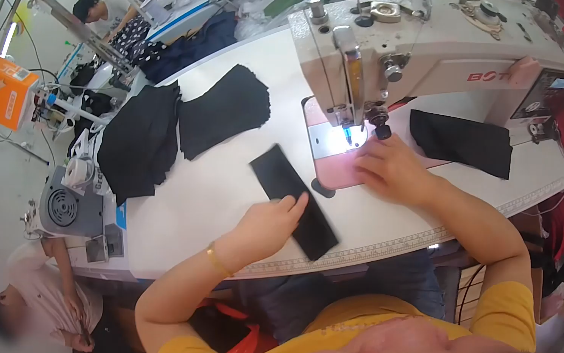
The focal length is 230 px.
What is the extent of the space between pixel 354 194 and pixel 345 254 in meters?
0.09

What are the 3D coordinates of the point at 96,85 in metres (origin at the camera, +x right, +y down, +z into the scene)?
(-0.968, -0.481, 0.853)

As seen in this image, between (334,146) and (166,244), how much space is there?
387 millimetres

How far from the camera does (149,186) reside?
18.86 inches

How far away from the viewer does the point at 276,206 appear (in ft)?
1.02

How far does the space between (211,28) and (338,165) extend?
675 mm

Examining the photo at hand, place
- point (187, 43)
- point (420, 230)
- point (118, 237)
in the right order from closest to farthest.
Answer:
point (420, 230) < point (118, 237) < point (187, 43)

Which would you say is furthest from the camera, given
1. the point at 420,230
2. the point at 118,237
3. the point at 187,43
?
the point at 187,43

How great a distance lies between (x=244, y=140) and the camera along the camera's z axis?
435mm

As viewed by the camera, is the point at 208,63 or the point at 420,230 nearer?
the point at 420,230

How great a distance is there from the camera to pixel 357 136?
1.213 feet

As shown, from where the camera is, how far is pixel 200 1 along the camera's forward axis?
2.266 ft

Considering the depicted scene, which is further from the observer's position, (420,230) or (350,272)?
(350,272)

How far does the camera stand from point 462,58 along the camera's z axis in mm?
143

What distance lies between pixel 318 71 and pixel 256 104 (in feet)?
0.95

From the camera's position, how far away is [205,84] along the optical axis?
51.5 cm

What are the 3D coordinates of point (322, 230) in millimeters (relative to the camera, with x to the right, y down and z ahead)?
(61, 82, 343)

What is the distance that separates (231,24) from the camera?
658 millimetres

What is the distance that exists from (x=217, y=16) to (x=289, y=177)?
701 mm

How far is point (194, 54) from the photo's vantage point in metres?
0.69

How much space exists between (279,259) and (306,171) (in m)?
0.15

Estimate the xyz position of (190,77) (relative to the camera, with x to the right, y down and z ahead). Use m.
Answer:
(-0.249, -0.270, 0.557)
